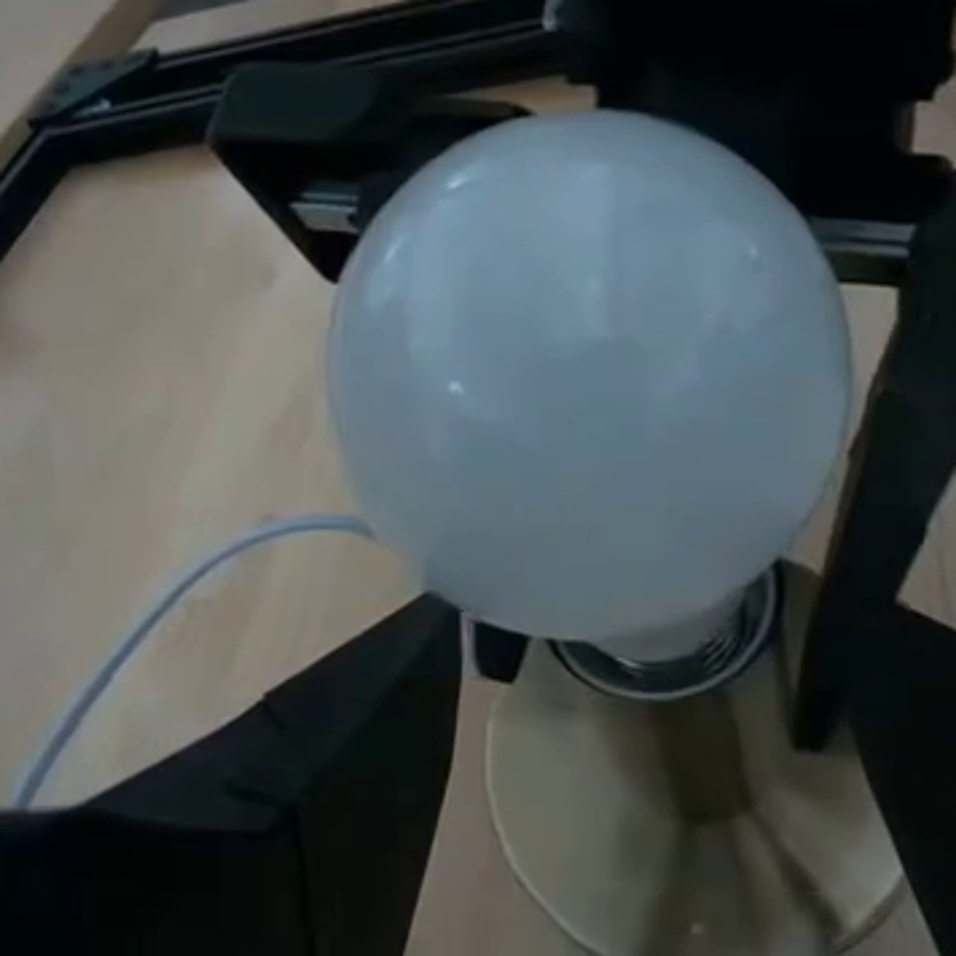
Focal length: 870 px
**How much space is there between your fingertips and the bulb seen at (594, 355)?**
Something like 4.5 centimeters.

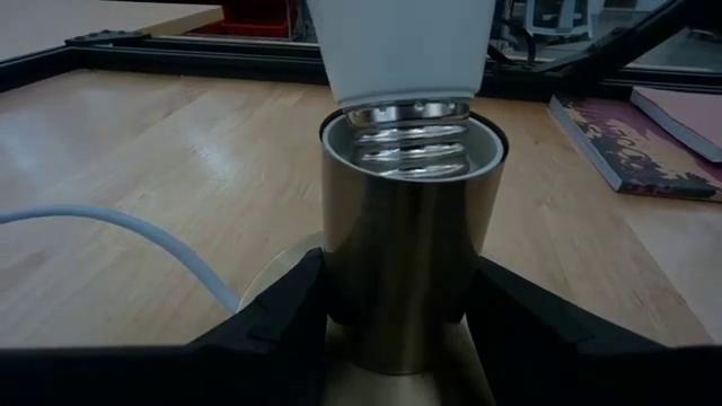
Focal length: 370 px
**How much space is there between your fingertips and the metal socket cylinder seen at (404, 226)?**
Something like 4.3 centimeters.

